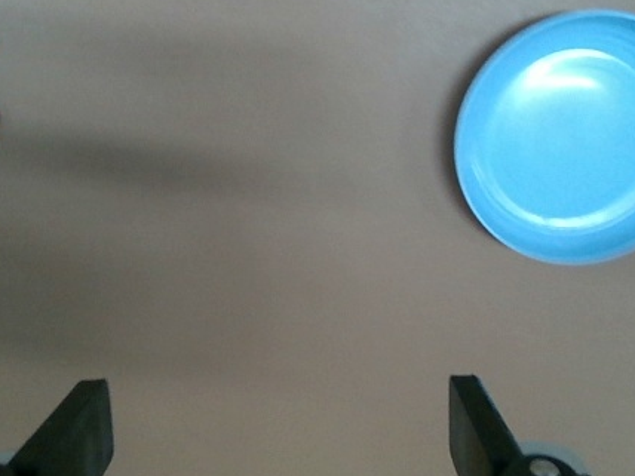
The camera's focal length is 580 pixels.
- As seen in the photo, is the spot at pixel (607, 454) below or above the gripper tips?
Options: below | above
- below
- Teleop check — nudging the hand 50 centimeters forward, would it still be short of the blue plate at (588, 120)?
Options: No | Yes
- No
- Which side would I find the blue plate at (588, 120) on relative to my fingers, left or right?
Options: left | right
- right
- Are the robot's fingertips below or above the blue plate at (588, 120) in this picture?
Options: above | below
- below
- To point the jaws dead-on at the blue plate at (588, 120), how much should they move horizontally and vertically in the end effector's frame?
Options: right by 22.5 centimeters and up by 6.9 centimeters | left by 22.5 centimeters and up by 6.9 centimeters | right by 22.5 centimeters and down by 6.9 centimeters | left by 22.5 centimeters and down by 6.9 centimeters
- right by 22.5 centimeters and up by 6.9 centimeters
